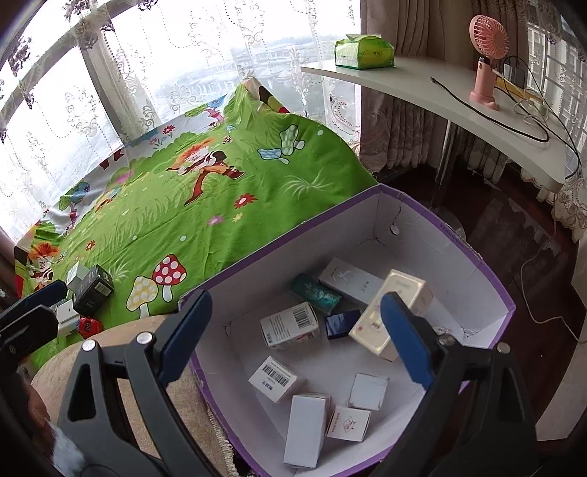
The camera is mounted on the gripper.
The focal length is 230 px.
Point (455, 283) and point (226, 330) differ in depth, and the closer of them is point (455, 283).
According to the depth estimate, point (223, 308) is 11.0 inches from the camera.
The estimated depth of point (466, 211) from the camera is 41.7 inches.
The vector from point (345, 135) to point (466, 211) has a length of 33.5 inches.
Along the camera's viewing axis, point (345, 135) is 37.9 inches out.
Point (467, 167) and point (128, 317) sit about 66.9 inches from each other.
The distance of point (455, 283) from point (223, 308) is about 12.2 inches.
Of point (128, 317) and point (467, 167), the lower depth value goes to point (128, 317).
